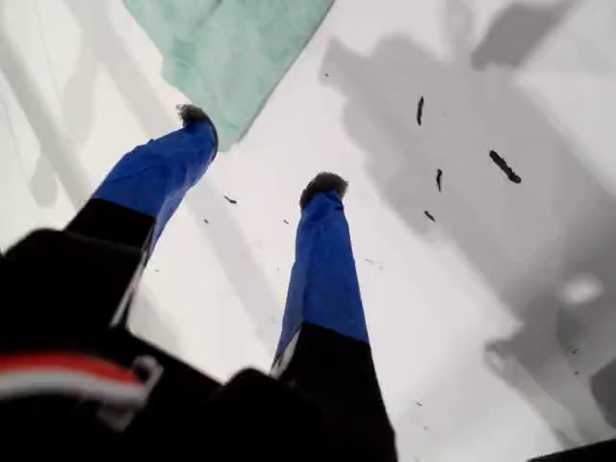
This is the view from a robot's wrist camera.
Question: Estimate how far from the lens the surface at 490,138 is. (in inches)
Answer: That's 7.2 in.

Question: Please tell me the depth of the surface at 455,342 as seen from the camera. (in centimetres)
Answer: The camera is 21.9 cm from the surface at 455,342.

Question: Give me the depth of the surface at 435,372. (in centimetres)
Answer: It's 23.2 cm away.

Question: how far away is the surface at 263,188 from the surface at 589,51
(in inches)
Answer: Approximately 7.1 in.

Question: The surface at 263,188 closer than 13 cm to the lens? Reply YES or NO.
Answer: NO

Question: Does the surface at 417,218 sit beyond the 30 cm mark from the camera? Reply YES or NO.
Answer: NO

